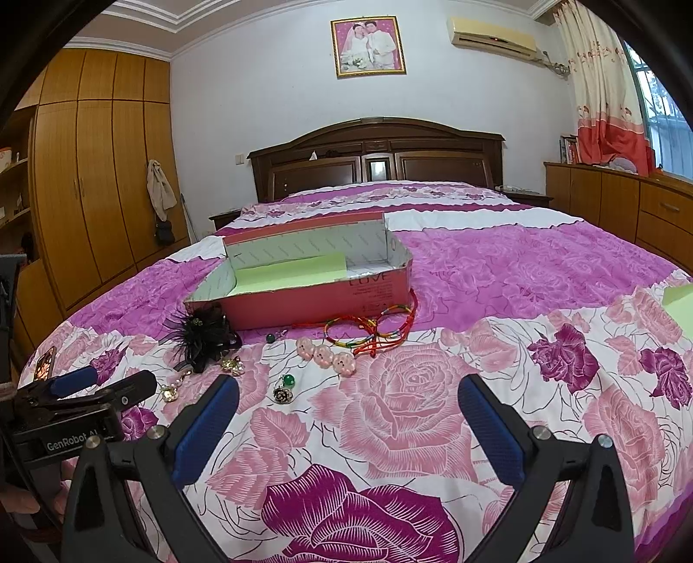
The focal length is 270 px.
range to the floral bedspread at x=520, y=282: 309 mm
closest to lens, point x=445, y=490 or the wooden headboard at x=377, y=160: point x=445, y=490
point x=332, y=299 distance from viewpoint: 279 mm
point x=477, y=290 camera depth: 301 mm
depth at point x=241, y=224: 1171 mm
